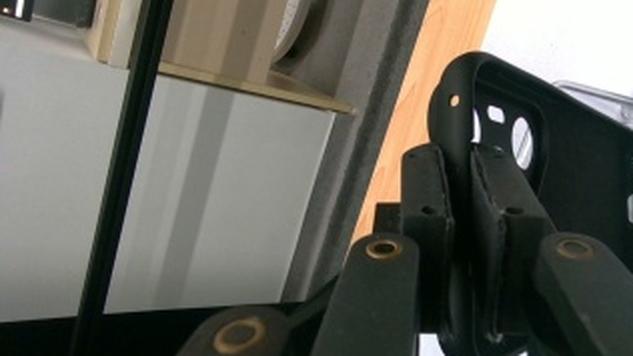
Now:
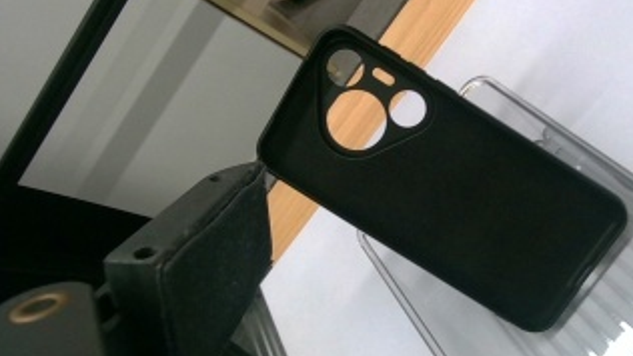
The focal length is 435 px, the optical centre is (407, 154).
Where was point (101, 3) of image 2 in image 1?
[126, 122]
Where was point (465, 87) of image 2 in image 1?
hidden
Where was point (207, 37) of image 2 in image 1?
[225, 118]
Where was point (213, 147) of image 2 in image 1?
[262, 218]
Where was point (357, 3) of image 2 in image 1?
[350, 38]
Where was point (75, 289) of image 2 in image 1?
on the gripper
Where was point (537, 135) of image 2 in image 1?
[618, 117]
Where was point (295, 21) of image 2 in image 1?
[296, 75]
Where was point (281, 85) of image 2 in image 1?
[305, 139]
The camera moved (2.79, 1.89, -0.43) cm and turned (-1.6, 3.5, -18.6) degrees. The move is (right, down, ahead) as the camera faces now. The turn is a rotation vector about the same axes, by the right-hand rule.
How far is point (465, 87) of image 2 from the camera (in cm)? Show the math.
In image 1: hidden, so can't triangulate
Depth ≈ 29.6 cm
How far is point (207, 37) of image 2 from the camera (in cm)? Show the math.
In image 1: (225, 118)
Lens distortion: small
Corrected for the turn = (225, 118) rotated by (1.6, -3.5, 18.6) degrees = (216, 42)
Parallax in x = 216 - 207 = 9 px, too small to triangulate
Depth ≈ 118.8 cm
